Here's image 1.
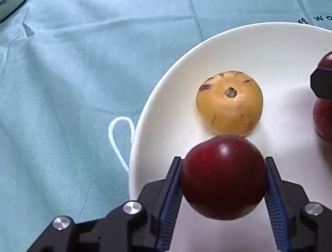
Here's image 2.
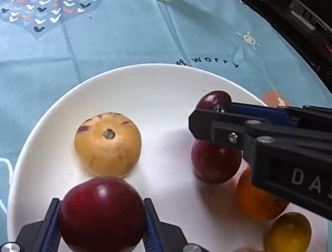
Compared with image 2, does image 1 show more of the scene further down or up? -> down
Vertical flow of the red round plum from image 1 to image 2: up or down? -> down
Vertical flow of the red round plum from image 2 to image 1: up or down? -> up
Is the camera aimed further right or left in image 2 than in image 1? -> right
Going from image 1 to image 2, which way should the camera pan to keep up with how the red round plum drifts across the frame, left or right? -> left
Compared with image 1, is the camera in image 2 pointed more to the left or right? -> right
